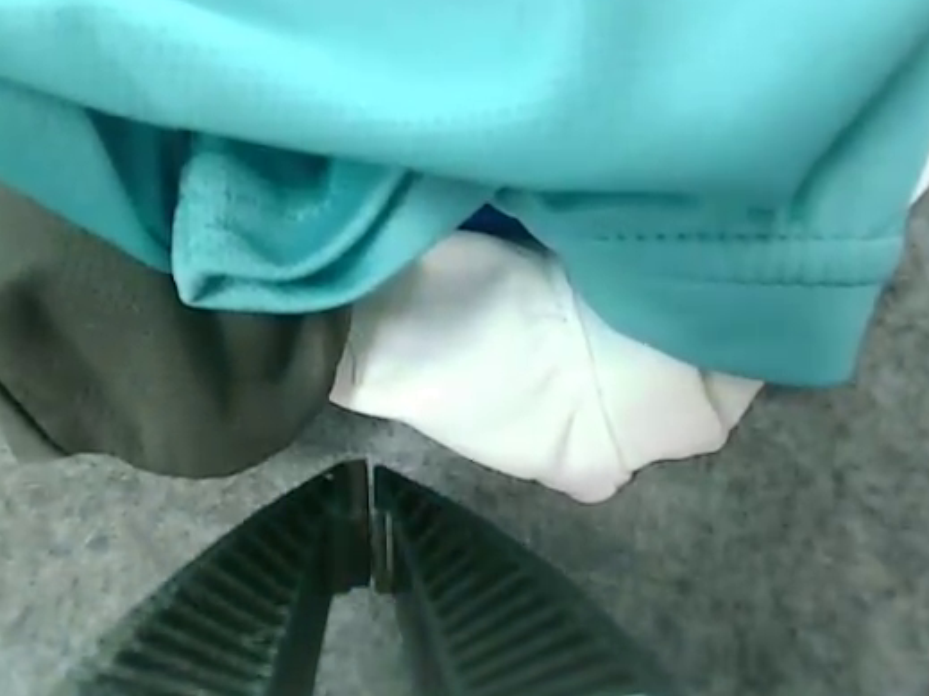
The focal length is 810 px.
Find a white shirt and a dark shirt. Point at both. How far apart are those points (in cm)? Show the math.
White shirt: at (534, 389), depth ≈ 14.7 cm
Dark shirt: at (111, 362), depth ≈ 11.6 cm
Gap across the image ≈ 6.6 cm
Depth gap = 14.7 - 11.6 = 3.1 cm
Straight-line distance = √(gap across the image² + depth gap²) = √(6.6² + 3.1²) = 7.3 cm
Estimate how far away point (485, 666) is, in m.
0.087
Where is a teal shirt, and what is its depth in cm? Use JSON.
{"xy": [468, 79], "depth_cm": 8.1}
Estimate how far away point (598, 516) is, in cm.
15.8
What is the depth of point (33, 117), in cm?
8.5
